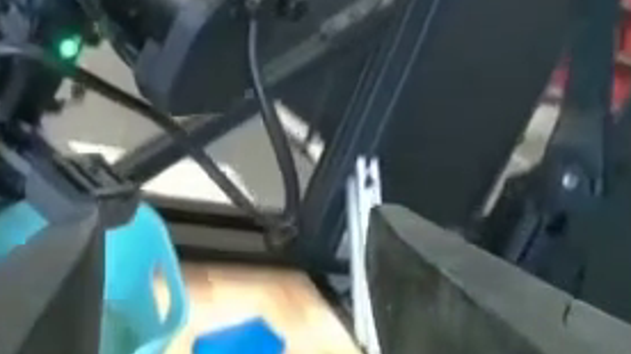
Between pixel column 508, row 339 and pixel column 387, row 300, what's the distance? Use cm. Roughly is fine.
3 cm
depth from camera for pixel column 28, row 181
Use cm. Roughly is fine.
31 cm
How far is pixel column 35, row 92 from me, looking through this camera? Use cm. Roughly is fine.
31 cm
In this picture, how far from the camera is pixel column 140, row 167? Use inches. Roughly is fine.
21 in
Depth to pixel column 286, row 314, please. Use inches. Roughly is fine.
23 in
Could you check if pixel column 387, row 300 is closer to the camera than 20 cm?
yes
